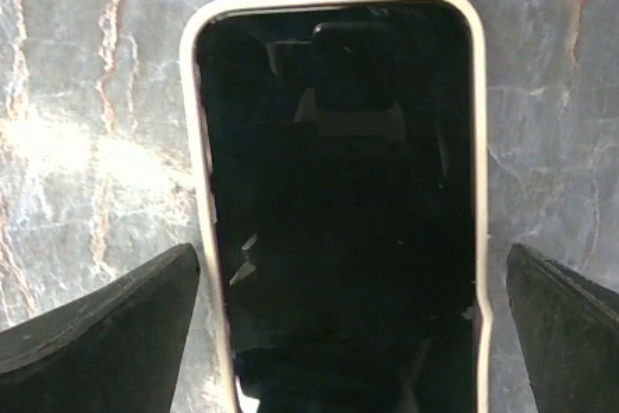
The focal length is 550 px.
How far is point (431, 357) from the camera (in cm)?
16.2
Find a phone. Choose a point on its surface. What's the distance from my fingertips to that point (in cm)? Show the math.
Where the fingertips would meet: at (351, 266), depth ≈ 14.9 cm
Phone: at (340, 251), depth ≈ 15.4 cm
Ahead = object depth - fingertip depth = 15.4 - 14.9 = 0.5 cm
Right of the fingertips ≈ -0.3 cm
Down from the fingertips ≈ -0.3 cm
Total distance = sqrt(ahead^2 + right^2 + down^2) = sqrt(0.5^2 + (-0.3)^2 + (-0.3)^2) = 0.7 cm
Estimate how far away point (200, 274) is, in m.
0.158
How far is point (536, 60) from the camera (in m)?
0.148
